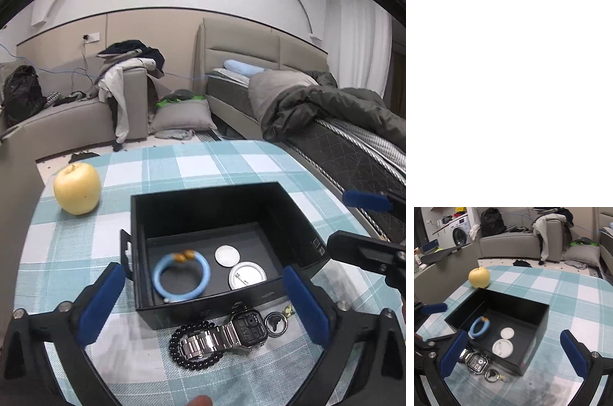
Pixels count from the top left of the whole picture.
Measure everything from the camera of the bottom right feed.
[INFO] the steel watch at [476, 362] distance from lens (centimeters): 17.9
[INFO] the yellow apple at [479, 277] z distance from camera (centimeters): 35.0
[INFO] width across the white disc at [507, 332] (centimeters): 3.1
[INFO] depth at the white pin badge at [502, 348] (centimeters): 20.9
[INFO] the white disc at [507, 332] range from camera (centimeters): 23.9
